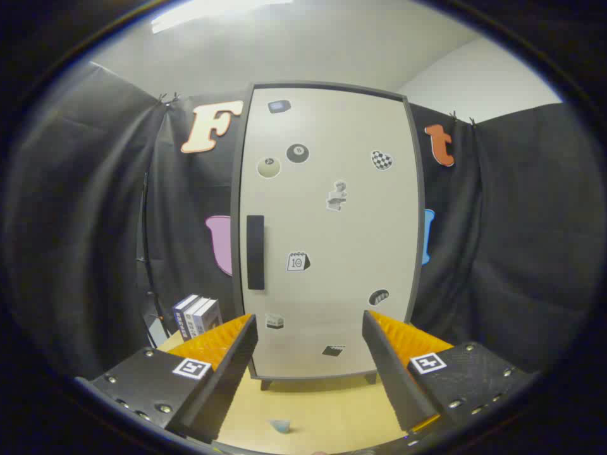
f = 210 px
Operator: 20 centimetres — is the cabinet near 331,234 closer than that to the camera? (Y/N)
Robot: N
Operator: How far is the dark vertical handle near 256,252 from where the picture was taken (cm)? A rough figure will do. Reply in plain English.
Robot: As far as I can tell, the dark vertical handle near 256,252 is 35 centimetres from the camera.
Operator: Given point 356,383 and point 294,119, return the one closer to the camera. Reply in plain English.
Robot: In the depth comparison of point 356,383 and point 294,119, the closer one is point 294,119.
